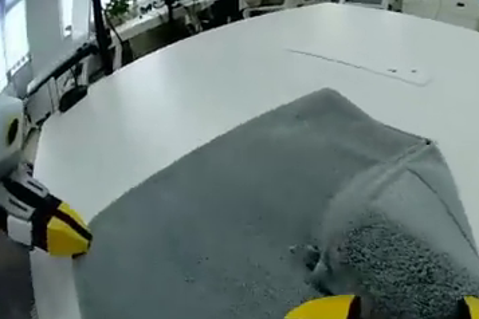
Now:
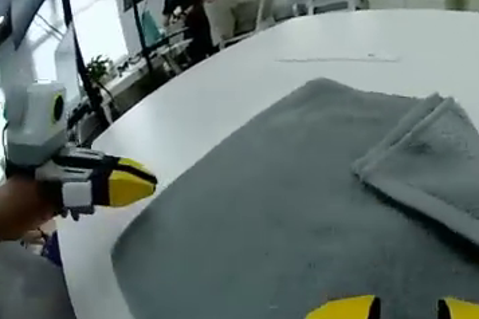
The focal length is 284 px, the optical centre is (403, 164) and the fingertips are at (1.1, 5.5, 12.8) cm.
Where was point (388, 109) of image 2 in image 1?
[389, 149]
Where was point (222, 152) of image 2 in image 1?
[206, 154]
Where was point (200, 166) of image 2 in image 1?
[182, 165]
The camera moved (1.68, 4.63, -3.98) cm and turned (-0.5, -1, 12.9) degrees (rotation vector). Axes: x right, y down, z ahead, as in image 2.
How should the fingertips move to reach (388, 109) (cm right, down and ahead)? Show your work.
Same point in image 1: (389, 149)
Lens distortion: small
With the camera's turn undone = (389, 149) rotated by (0.5, 1, -12.9) degrees = (391, 149)
Disparity in y = 149 - 109 = 40 px
Pixels from centre = 149 - 164 = -15 px
Depth = (focal length × move down - pixels from centre × move ahead) / disparity = (284 × 4.63 - (-15) × (-3.98)) / 40 = (1314.92 - 59.7) / 40 = 1255.22 / 40 = 31.4 cm
Right of the camera ≈ -1.7 cm
Down from the camera ≈ -6.2 cm
From the fingertips = (right, down, depth) - fingertips = (-1.7, -6.2, 31.4) - (1.1, 5.5, 12.8) = (-2.8, -11.7, 18.6) cm
Between the fingers? no
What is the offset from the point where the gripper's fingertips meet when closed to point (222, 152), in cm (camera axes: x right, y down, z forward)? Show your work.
Same point in image 1: (206, 154)
Lens distortion: too large to triangulate
Depth by eye ≈ 26.9 cm
Right of the camera ≈ -20.2 cm
Down from the camera ≈ -1.4 cm
From the fingertips = (right, down, depth) - fingertips = (-20.2, -1.4, 26.9) - (1.1, 5.5, 12.8) = (-21.3, -6.9, 14.1) cm
Between the fingers? no
